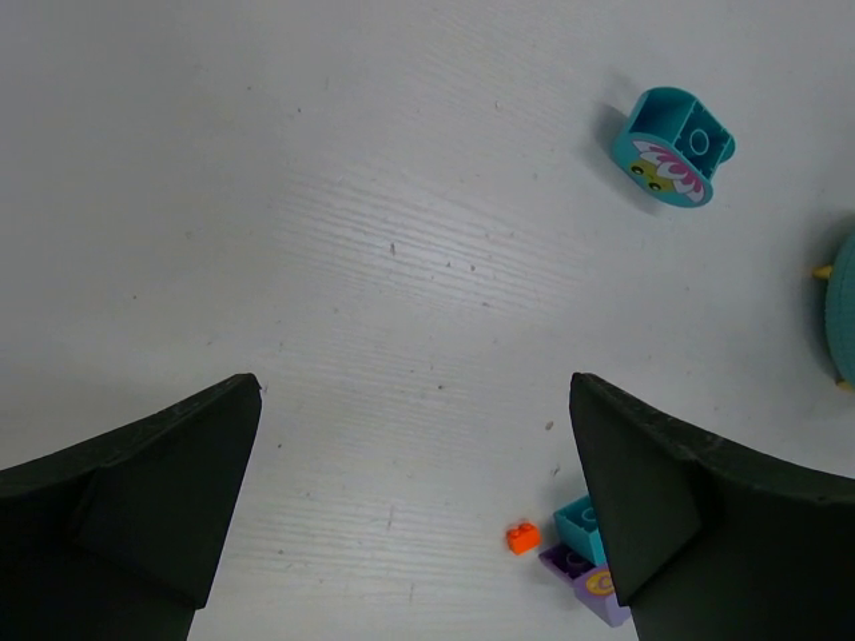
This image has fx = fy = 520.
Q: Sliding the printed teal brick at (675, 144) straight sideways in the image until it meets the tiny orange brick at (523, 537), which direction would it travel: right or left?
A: left
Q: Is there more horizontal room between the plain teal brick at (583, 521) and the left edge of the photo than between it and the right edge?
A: yes
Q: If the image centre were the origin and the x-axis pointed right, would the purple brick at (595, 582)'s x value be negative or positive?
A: positive
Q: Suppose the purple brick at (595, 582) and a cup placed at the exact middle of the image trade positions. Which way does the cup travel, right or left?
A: right
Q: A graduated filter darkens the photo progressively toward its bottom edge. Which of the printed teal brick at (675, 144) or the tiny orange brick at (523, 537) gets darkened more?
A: the tiny orange brick
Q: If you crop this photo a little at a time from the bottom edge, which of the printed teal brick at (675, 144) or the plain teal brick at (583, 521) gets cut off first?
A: the plain teal brick
